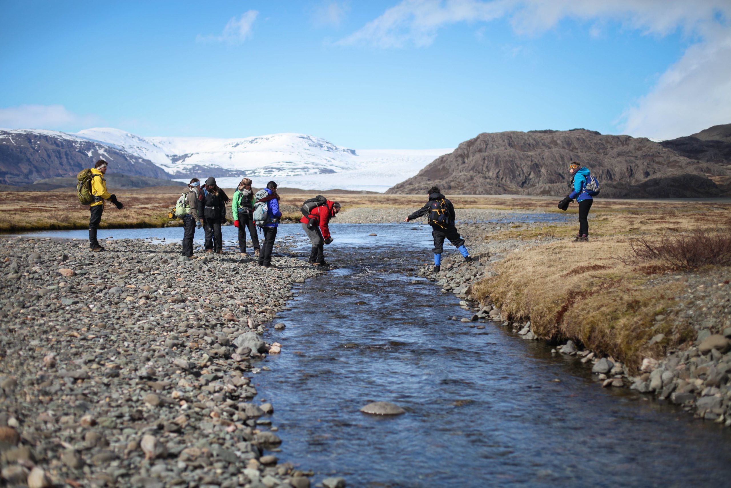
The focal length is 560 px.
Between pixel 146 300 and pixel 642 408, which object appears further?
pixel 146 300

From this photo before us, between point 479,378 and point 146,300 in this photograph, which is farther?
point 146,300

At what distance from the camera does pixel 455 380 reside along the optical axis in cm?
953

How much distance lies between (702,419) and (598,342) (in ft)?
9.83

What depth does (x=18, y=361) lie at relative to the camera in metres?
8.17

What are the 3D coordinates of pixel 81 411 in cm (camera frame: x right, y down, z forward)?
(-355, 209, 695)

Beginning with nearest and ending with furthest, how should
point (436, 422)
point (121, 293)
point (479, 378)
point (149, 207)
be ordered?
point (436, 422) < point (479, 378) < point (121, 293) < point (149, 207)

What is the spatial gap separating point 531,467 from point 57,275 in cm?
1355

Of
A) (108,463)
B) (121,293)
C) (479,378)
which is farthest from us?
(121,293)

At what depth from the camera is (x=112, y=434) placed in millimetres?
6586

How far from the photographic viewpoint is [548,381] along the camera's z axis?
9469mm

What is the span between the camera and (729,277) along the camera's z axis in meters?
10.7

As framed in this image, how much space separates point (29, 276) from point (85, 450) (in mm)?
10347

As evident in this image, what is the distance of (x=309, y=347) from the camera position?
11.4 m

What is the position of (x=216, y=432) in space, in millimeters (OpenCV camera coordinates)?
(-1901, 2397, 7070)

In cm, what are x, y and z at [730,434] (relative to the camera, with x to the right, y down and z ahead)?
(460, 241, 702)

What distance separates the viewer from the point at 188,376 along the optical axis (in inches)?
347

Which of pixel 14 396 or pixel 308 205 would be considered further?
pixel 308 205

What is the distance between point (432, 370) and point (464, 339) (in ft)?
7.57

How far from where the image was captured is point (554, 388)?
9.12 meters

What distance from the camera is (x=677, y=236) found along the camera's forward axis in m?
15.2

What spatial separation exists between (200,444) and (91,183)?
52.2 ft

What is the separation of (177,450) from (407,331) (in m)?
7.14
